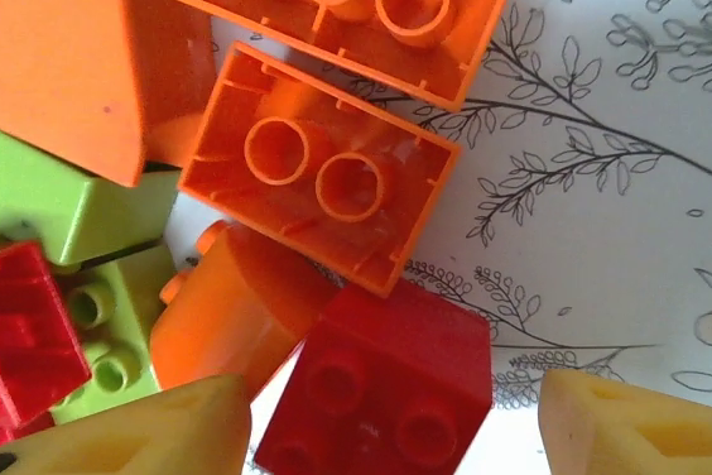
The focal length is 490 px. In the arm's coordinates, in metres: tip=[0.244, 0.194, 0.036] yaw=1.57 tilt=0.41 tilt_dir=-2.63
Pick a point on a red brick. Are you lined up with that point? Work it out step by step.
Red brick: pixel (379, 403)
Where the gripper would land: (395, 394)
Error right in the picture ≈ 0.000 m
Error up in the picture ≈ 0.005 m
Picture right, in the arm's axes = (cos(yaw), sin(yaw)) = (cos(1.57), sin(1.57)) = (0.001, 1.000)
Picture up, in the arm's axes = (-sin(yaw), cos(yaw)) = (-1.000, 0.001)
Move = error right · picture right + error up · picture up = 0.000 · (0.001, 1.000) + 0.005 · (-1.000, 0.001) = (-0.005, 0.000) m
Goal = tip + move = (0.244, 0.194) + (-0.005, 0.000) = (0.239, 0.194) m
Distance to move = √((-0.005)² + 0.000²) = 0.005 m
Lined up (within 0.02 m)? 0.005 < 0.02, so yes
